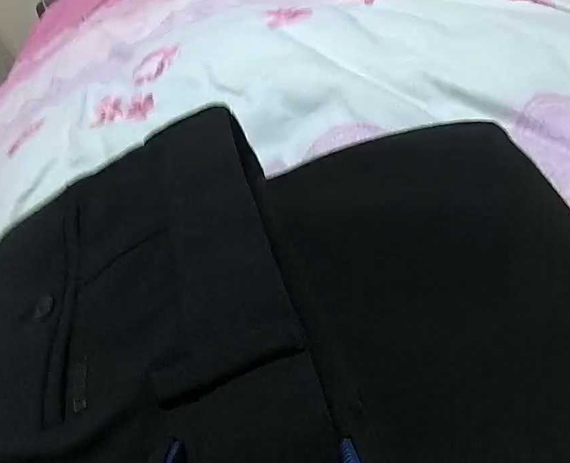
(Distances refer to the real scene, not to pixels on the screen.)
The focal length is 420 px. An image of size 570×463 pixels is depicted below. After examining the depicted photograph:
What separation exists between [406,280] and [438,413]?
0.165 feet

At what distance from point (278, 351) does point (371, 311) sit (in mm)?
38

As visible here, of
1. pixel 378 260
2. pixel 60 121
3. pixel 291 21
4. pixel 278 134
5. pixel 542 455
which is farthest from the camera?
pixel 60 121

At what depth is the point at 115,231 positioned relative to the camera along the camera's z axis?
0.652 ft

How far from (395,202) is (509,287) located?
6.0cm

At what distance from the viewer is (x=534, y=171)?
0.550ft

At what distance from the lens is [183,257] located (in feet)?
0.519

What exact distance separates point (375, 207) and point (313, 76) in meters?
0.156

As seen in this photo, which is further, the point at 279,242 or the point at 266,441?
the point at 279,242

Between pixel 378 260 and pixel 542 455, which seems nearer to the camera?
pixel 542 455

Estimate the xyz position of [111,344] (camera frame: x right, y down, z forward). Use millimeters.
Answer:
(-72, 45, 156)

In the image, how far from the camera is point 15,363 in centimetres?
16.7

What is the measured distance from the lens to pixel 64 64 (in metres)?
0.622

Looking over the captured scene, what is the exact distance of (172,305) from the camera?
0.155m

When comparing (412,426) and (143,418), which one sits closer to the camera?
(412,426)

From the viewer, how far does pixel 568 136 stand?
0.199 m

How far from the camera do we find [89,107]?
1.356 ft

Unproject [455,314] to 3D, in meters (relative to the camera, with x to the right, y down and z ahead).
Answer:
(0.058, 0.026, 0.130)

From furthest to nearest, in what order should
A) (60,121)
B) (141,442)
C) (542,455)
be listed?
(60,121)
(141,442)
(542,455)

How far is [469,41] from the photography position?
10.91 inches

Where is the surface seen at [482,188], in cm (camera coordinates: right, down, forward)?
(8.6, -2.3, 16.7)

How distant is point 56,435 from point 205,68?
0.305 metres

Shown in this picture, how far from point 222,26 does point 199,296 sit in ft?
1.105
